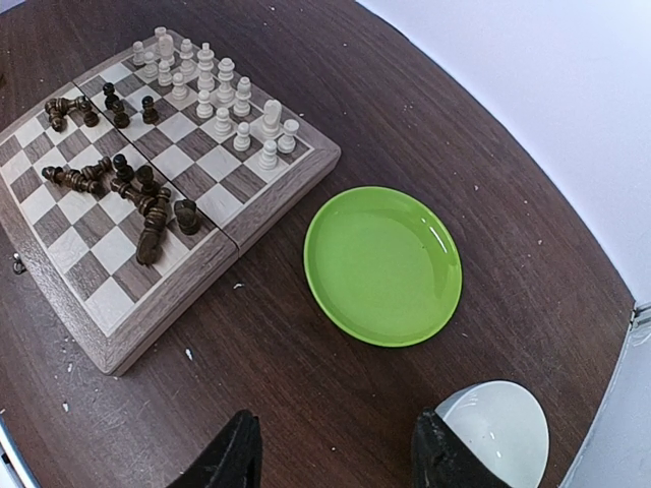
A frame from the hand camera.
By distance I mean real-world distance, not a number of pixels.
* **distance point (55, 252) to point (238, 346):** 170 mm
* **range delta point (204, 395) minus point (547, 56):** -150 mm
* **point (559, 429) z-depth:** 287 mm
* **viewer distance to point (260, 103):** 330 mm
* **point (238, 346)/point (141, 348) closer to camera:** Point (141, 348)
